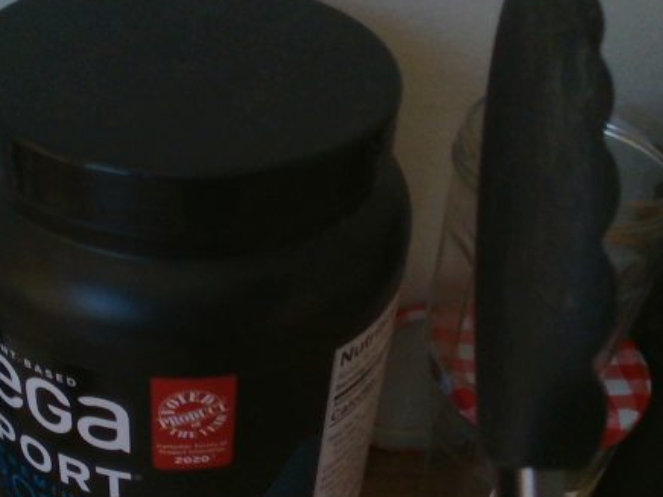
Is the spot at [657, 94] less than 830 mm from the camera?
Yes

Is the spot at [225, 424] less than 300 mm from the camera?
Yes

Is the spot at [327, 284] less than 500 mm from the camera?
Yes

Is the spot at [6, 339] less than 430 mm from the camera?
Yes

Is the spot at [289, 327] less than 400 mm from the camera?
Yes

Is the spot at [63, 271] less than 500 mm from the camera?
Yes

